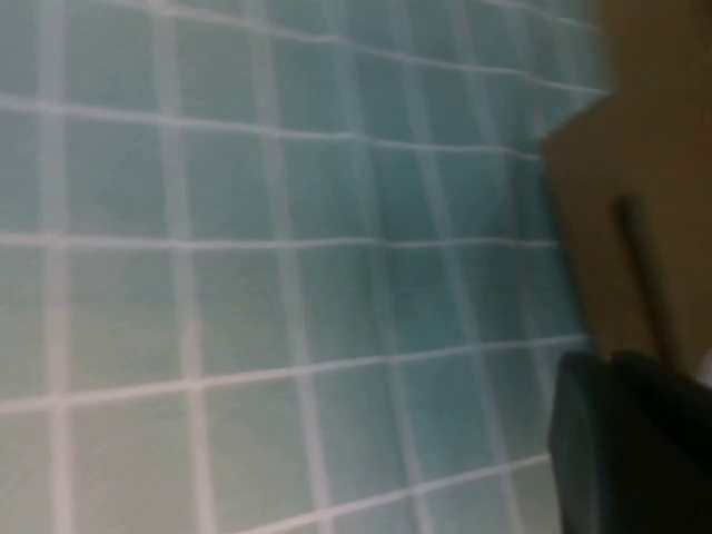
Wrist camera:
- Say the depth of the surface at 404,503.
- 23.8 centimeters.
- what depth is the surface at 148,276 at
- 22.0 centimeters.
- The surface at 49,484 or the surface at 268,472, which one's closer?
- The surface at 49,484.
